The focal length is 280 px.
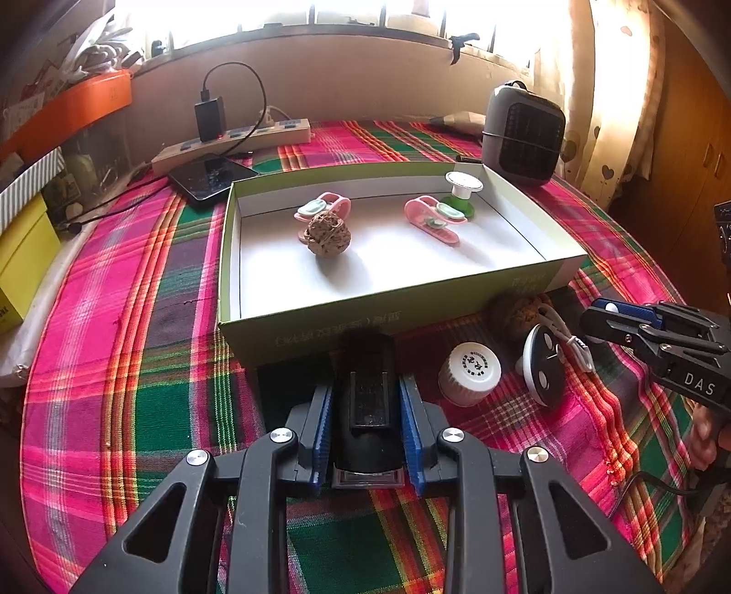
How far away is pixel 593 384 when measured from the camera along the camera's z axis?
0.434ft

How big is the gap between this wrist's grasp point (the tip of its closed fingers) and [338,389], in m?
0.021

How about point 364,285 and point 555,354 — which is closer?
point 555,354

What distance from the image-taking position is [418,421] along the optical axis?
87mm

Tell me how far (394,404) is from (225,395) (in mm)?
82

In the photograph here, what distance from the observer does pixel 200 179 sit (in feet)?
0.839

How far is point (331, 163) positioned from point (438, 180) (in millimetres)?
132

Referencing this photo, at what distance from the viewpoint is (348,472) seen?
3.69 inches

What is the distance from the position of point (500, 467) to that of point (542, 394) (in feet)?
0.216

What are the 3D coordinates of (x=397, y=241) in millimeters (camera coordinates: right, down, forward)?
(24, -50, 202)

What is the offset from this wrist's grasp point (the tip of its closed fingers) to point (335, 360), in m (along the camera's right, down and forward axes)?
(-0.015, -0.010, 0.008)

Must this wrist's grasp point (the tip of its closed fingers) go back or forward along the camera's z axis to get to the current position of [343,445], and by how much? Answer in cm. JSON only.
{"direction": "back", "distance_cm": 3.4}

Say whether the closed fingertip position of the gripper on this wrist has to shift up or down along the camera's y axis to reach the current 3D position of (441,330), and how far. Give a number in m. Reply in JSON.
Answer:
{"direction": "up", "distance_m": 0.023}

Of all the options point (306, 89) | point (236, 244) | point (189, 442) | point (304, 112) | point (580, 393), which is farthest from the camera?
point (304, 112)

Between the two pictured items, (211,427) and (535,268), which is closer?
(211,427)

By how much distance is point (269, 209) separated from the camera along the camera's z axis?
217 mm

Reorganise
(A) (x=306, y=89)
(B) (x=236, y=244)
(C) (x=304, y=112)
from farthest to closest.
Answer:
(C) (x=304, y=112) → (A) (x=306, y=89) → (B) (x=236, y=244)

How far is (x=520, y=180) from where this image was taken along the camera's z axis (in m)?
0.311

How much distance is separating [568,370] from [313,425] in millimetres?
154

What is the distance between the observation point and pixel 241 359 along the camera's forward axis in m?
0.123

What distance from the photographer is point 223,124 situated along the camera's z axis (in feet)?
1.080

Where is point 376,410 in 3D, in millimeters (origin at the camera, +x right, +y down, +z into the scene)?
(4, 38, 103)

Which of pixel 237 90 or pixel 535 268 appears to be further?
pixel 237 90

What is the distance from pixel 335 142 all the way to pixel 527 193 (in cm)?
28.3

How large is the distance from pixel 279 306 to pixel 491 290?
0.121 meters

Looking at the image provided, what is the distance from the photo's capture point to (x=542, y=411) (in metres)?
0.123

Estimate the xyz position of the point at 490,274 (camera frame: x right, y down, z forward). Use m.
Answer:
(0.065, -0.018, 0.136)
